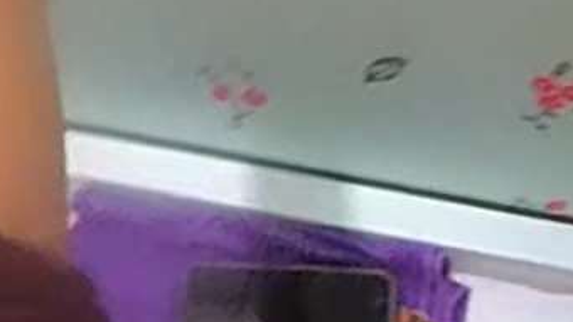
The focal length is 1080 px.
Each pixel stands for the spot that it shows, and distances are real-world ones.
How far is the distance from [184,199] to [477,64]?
0.26 metres

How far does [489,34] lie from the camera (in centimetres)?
75.4

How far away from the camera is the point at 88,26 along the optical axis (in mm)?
846

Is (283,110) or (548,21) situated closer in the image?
(548,21)

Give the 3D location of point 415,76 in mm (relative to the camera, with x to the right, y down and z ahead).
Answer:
(96, -62, 804)

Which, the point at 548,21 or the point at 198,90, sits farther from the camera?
the point at 198,90

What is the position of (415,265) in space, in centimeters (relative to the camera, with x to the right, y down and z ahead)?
(10.2, 8.3, 85.0)

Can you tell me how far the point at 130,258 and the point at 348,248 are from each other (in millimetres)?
173

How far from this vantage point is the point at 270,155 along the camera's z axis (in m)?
0.87

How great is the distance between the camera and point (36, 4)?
359 mm

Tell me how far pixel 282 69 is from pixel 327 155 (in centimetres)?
8.0

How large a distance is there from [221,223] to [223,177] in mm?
44

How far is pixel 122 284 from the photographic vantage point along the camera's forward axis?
2.837 feet

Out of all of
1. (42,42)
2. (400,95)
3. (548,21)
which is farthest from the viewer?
(400,95)

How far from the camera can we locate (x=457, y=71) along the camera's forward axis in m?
0.79

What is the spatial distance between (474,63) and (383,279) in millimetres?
185

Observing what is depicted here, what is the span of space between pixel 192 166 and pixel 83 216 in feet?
0.31

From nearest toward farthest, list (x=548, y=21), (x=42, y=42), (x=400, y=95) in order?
(x=42, y=42) < (x=548, y=21) < (x=400, y=95)

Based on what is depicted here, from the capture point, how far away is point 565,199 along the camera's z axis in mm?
838

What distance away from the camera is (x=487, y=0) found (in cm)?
73.5

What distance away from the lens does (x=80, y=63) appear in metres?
0.85

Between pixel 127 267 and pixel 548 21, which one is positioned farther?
pixel 127 267

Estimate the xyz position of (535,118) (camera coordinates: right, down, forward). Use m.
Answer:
(0.175, -0.030, 0.757)
